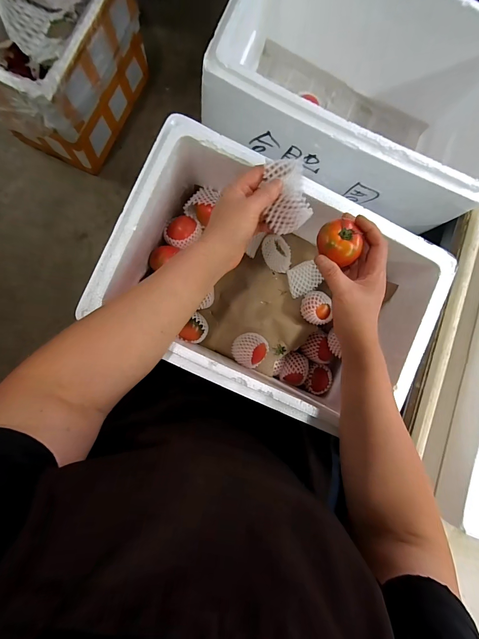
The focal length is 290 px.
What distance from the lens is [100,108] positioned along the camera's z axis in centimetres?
100.3

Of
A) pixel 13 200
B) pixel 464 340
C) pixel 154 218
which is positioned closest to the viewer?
pixel 154 218

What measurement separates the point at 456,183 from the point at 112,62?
1.092m

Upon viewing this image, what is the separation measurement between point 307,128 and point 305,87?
0.304 metres

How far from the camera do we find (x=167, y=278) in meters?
0.321

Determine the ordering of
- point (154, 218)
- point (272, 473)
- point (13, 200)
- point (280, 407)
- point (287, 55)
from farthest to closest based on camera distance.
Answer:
point (13, 200), point (287, 55), point (154, 218), point (280, 407), point (272, 473)

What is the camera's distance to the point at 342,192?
0.514m

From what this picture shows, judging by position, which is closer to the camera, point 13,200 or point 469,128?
point 469,128

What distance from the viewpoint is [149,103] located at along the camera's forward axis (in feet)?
4.137

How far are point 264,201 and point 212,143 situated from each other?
0.390 ft

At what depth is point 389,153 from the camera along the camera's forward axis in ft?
1.360

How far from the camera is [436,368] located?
1.455 feet

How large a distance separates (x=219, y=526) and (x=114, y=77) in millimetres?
1319

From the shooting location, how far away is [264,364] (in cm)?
52.4

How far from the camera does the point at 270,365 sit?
0.527 meters

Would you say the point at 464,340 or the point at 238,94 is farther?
the point at 464,340

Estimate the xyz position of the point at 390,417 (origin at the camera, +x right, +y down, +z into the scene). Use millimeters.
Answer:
(179, 116, 348)

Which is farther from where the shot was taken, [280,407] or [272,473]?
[280,407]

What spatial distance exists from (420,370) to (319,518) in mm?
320

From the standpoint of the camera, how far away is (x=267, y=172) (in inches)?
14.04

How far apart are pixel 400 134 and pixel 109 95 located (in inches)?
37.71

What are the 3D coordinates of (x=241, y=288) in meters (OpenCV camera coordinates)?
(0.004, -0.054, 0.522)

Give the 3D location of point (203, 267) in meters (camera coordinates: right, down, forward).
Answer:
(-0.041, -0.060, 0.340)
